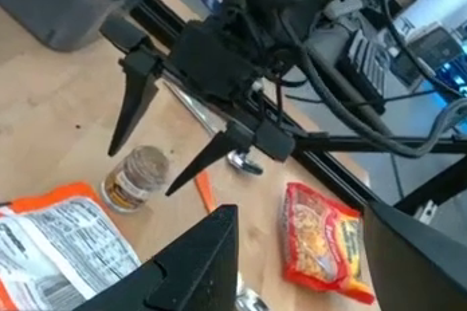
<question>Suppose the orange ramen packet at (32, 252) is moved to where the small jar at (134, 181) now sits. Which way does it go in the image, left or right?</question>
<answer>right</answer>
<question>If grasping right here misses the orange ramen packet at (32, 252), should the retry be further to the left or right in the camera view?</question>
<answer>left</answer>
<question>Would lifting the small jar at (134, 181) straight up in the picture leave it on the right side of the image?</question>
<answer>no</answer>
